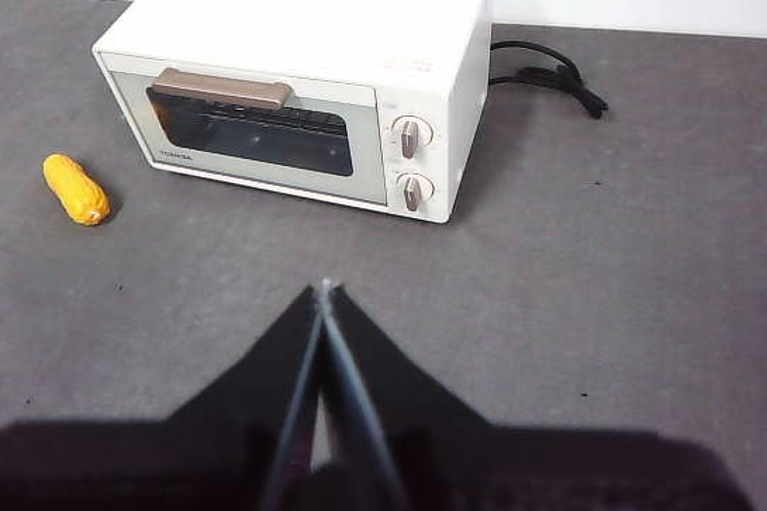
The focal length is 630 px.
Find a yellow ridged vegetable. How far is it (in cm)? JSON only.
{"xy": [83, 200], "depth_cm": 71.5}
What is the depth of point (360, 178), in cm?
63.8
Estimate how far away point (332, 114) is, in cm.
58.2
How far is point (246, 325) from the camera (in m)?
0.625
